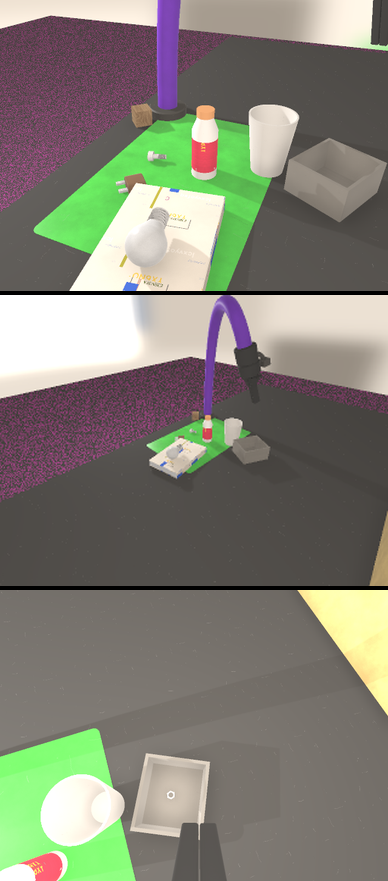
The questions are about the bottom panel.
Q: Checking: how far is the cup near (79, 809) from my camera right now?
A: Approx. 32.3cm.
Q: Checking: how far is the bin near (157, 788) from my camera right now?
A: Approx. 37.2cm.
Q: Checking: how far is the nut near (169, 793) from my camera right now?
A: Approx. 36.4cm.
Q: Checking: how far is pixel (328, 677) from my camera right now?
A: Approx. 47.1cm.
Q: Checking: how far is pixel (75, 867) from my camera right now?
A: Approx. 33.0cm.
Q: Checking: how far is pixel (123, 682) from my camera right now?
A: Approx. 44.0cm.
